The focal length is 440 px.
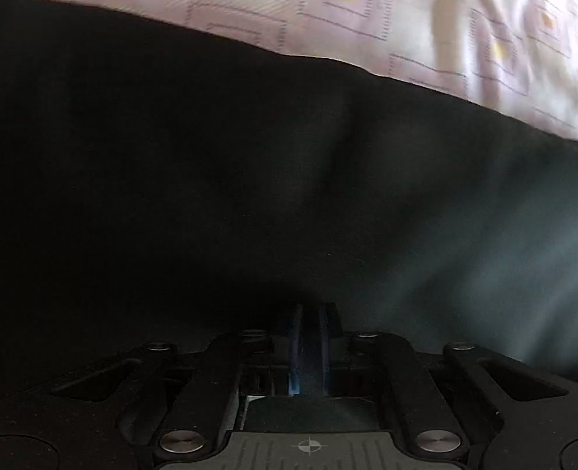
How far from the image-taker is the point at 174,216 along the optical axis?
0.419 ft

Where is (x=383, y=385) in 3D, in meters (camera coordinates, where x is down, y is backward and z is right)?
(0.030, -0.081, 0.018)

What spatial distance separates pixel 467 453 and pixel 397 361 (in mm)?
31

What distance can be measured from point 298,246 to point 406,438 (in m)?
0.081

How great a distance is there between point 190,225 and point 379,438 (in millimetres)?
88

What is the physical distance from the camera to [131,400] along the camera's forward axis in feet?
0.233

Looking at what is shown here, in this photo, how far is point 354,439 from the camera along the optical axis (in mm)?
62

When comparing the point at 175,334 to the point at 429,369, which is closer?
the point at 429,369

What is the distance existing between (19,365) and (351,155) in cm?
13.2

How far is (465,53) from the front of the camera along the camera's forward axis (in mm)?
159

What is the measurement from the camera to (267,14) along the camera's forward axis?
13.8 centimetres

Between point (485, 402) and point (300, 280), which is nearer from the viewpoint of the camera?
point (485, 402)

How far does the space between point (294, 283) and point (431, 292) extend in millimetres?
50

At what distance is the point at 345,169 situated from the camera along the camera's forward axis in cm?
13.7

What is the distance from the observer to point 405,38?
153 mm

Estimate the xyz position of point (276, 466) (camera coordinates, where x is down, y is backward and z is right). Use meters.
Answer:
(0.034, -0.056, -0.002)

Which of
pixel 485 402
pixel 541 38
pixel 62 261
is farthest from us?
pixel 541 38

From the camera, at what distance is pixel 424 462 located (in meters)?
0.055

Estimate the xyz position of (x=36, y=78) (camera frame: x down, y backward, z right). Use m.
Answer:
(-0.048, -0.114, -0.081)

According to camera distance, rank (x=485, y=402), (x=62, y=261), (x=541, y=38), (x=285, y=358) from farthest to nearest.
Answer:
(x=541, y=38), (x=62, y=261), (x=285, y=358), (x=485, y=402)

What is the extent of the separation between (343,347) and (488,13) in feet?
0.528

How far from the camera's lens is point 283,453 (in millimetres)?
59
